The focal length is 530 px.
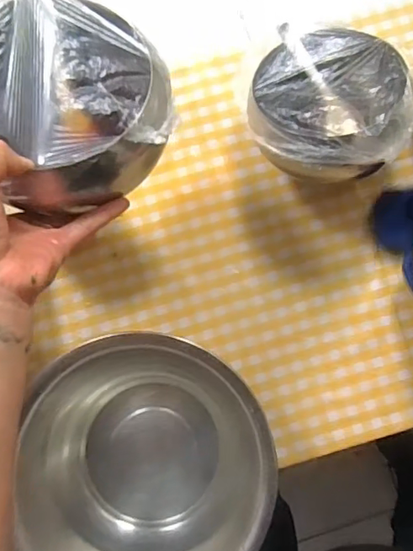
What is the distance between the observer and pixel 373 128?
462mm

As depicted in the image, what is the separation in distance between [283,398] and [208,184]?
0.268 meters

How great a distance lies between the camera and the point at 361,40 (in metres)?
0.521

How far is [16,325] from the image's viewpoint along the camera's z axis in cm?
34.9

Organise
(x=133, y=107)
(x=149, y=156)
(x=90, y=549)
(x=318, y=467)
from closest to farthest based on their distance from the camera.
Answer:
(x=133, y=107), (x=149, y=156), (x=90, y=549), (x=318, y=467)

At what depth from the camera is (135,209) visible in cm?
64.3

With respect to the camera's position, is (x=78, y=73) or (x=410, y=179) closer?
(x=78, y=73)

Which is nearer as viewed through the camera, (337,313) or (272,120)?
(272,120)

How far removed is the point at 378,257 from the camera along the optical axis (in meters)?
0.610

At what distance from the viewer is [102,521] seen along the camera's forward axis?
1.913 feet

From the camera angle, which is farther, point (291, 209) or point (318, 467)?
point (318, 467)

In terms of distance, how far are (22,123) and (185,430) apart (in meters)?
0.390

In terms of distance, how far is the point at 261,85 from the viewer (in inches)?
20.80

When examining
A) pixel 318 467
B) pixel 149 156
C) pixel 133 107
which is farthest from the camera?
pixel 318 467

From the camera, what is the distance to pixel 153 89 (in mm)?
398

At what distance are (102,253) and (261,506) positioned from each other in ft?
1.084

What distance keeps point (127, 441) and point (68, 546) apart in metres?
0.114

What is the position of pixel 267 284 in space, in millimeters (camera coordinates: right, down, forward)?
(73, 9, 620)

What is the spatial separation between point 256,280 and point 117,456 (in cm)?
25.6

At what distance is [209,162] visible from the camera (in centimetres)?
63.9

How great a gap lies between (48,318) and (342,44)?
459 mm

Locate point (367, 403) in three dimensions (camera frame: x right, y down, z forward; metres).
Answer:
(0.189, 0.149, 0.606)

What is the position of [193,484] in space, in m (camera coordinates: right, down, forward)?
(-0.011, 0.230, 0.612)
